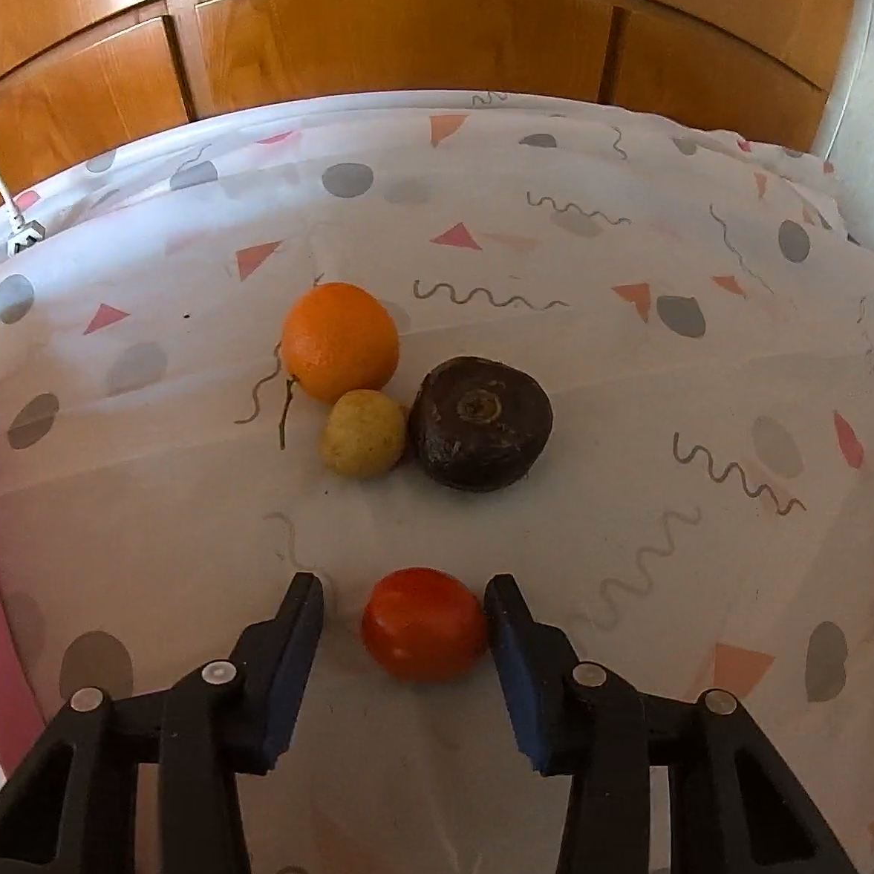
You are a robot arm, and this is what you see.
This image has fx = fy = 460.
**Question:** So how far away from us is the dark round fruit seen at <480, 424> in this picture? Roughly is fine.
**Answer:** 13cm

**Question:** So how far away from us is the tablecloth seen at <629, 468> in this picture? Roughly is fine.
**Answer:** 15cm

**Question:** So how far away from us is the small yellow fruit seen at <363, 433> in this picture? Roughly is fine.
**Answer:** 13cm

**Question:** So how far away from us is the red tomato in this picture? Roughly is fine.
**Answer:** 10cm

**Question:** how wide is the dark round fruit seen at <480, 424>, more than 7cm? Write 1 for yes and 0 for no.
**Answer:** 0

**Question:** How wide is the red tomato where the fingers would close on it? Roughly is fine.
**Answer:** 3cm

